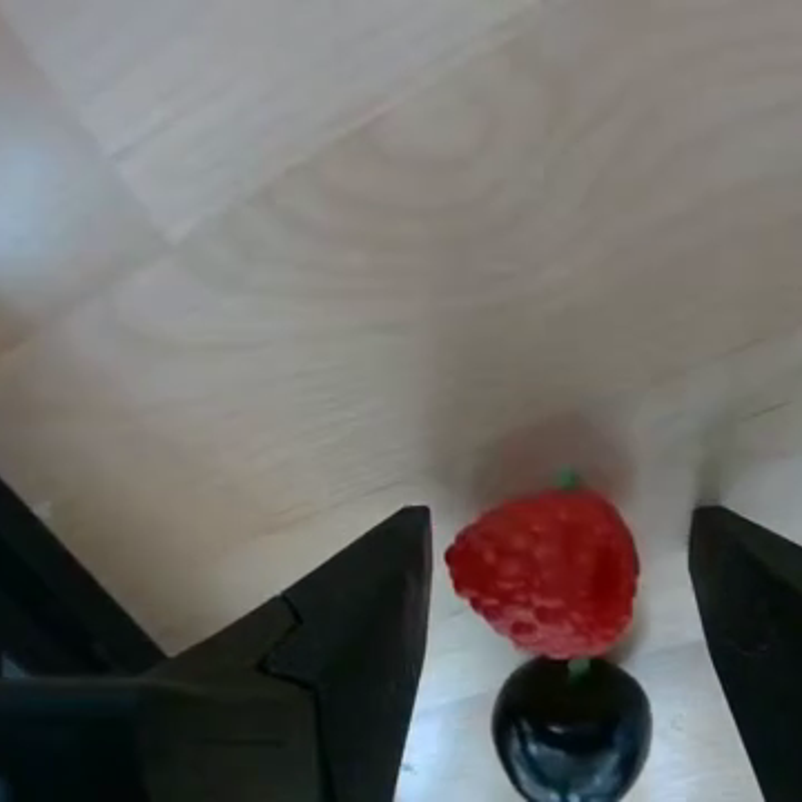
Which side of the frame, left or right, holds the dark berry? right
Suppose you stand behind the camera facing the same way. Which shoulder, left or right, is the red raspberry closer to? right
If y increases upward from the bottom of the image, is the y of the dark berry minus the y of the red raspberry positive or negative? negative
If the robot was trying to centre the red raspberry, did its aim overshoot to the right? no
With y measured downward from the top of the image, whose center has the lower y number, the dark berry or the red raspberry? the red raspberry
To move the dark berry to the centre of the picture, should it be slid right or left? left
